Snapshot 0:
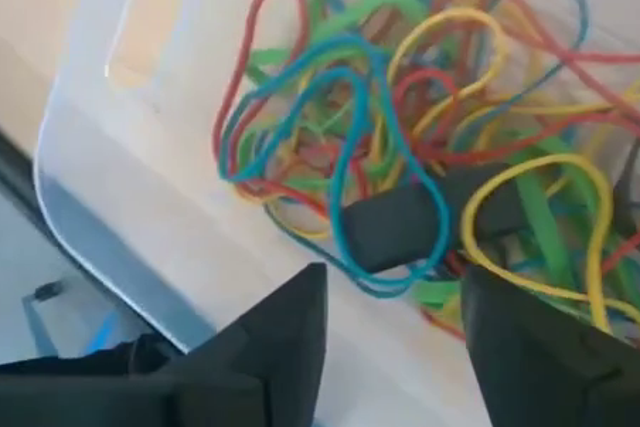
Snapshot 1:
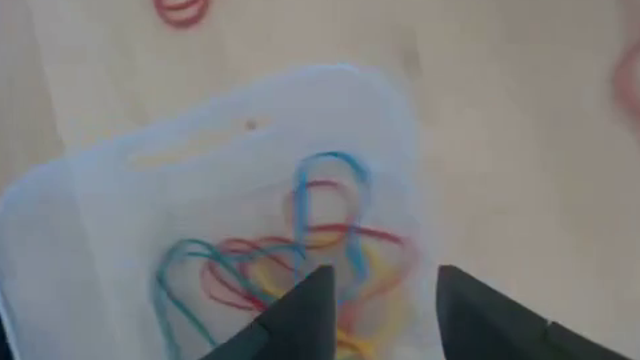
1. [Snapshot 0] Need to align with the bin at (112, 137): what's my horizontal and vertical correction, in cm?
left: 12.7 centimetres and up: 0.9 centimetres
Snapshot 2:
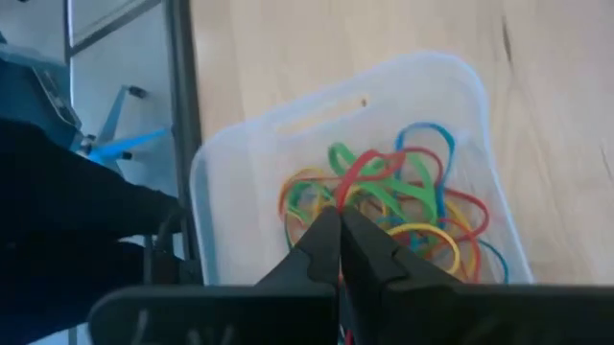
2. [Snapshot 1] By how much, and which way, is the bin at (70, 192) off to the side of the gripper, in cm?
left: 14.4 centimetres
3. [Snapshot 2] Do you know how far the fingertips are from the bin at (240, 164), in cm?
15.3 centimetres
